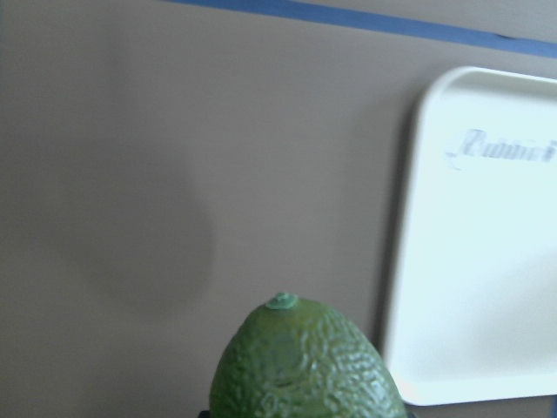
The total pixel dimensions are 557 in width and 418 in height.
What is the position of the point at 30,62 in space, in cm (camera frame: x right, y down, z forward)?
(-12.6, -7.6, 20.5)

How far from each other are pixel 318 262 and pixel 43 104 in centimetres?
17.8

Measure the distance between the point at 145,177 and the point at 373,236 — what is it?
14.4 centimetres

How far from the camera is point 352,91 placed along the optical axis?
0.247 metres

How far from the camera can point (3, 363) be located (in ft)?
0.719

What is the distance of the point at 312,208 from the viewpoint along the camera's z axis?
25.0 cm

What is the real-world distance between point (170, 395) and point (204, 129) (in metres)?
0.159

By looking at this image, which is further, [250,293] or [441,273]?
[441,273]

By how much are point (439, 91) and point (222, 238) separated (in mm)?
163

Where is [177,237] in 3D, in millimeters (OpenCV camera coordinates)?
(-58, 15, 234)

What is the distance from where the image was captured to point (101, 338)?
0.754 ft

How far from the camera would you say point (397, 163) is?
260mm

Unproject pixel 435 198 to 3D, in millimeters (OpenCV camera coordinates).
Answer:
(104, -9, 268)

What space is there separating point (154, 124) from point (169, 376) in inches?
5.80

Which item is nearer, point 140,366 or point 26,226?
point 26,226

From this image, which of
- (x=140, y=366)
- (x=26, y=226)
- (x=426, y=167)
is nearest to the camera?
(x=26, y=226)

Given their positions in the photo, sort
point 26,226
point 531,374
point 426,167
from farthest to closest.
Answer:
point 531,374
point 426,167
point 26,226

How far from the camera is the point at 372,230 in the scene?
0.855 feet

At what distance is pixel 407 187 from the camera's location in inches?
10.23

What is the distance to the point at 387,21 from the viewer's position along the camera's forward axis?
0.813 feet

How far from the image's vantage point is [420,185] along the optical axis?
26.4cm

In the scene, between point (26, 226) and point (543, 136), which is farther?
point (543, 136)

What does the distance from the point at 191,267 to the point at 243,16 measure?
14.6 cm
